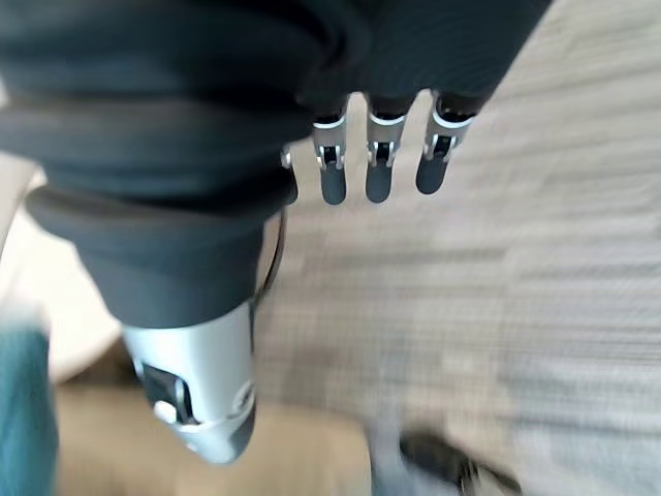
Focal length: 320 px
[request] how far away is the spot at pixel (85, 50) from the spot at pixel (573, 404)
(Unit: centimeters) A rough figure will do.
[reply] 63
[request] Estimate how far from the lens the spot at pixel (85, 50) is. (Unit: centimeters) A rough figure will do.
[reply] 4
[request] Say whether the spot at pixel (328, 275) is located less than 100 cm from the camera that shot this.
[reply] Yes
